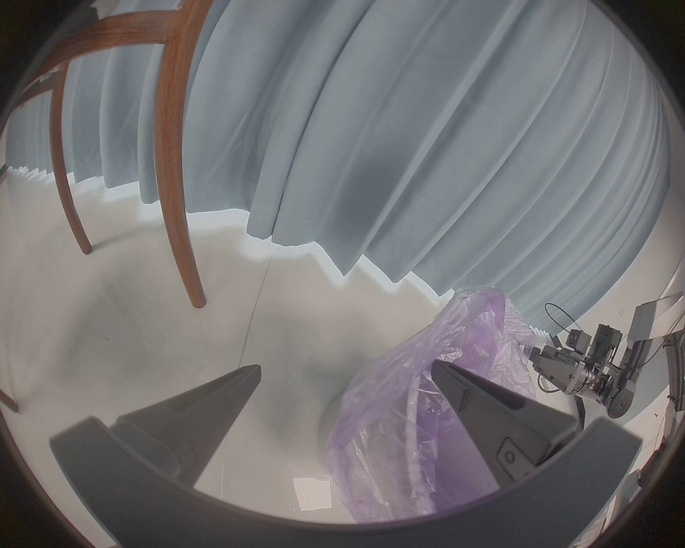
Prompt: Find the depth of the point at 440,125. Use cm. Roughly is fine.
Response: 25cm

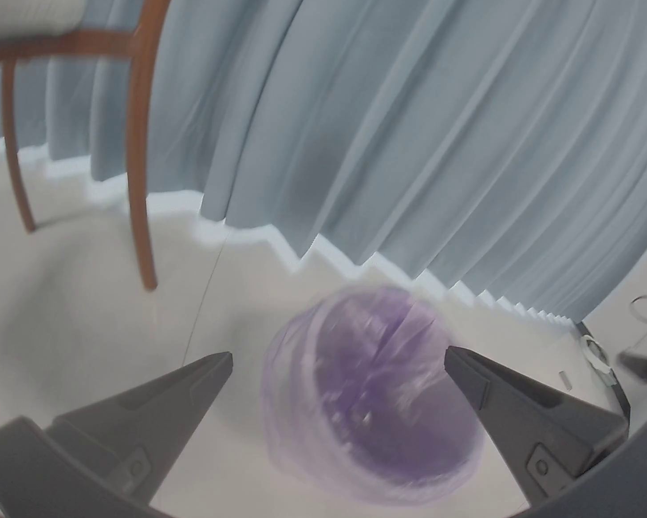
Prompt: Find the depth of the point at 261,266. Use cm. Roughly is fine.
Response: 55cm

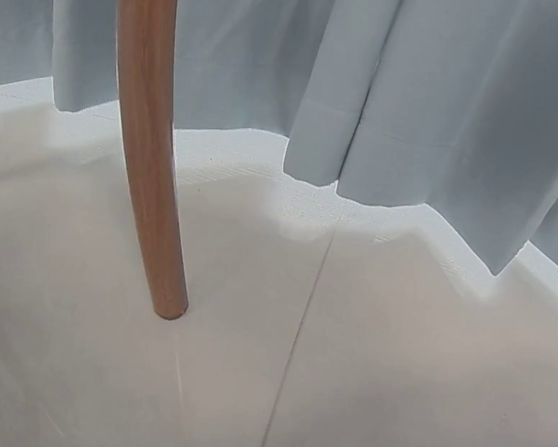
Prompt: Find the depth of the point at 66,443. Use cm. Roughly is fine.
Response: 21cm

